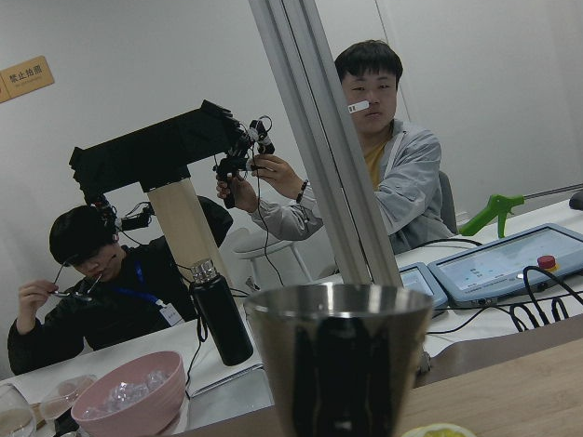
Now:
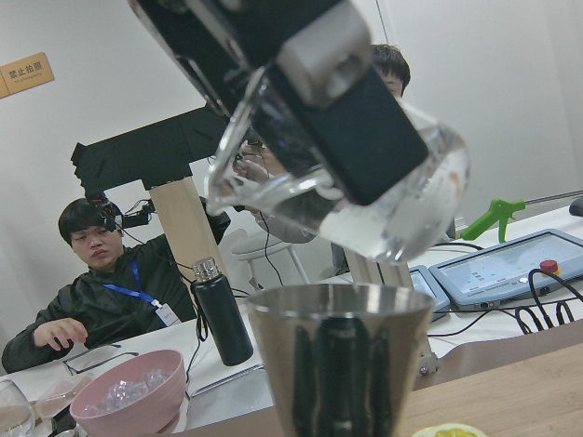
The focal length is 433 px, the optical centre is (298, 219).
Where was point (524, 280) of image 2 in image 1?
[521, 276]
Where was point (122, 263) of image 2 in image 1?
[125, 265]
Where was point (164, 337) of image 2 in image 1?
[165, 337]
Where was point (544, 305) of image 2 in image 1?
[539, 301]
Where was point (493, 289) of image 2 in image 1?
[490, 285]
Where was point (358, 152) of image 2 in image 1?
moved
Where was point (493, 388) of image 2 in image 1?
[484, 387]
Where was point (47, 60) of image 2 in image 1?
[47, 64]
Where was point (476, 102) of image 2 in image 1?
[476, 96]
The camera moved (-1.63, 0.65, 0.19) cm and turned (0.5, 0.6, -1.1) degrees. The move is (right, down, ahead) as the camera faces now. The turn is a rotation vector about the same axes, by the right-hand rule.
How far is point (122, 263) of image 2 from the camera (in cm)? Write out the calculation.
Same point in image 1: (125, 265)
Lens distortion: small
Corrected for the turn = (125, 265) rotated by (-0.5, -0.6, 1.1) degrees = (119, 266)
Shift in x = 119 − 122 = -3 px, too small to triangulate
Estimated depth ≈ 148.1 cm
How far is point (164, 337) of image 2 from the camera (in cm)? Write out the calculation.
Same point in image 1: (165, 337)
Lens distortion: small
Corrected for the turn = (165, 337) rotated by (-0.5, -0.6, 1.1) degrees = (157, 339)
Shift in x = 157 − 164 = -7 px, too small to triangulate
Estimated depth ≈ 118.6 cm
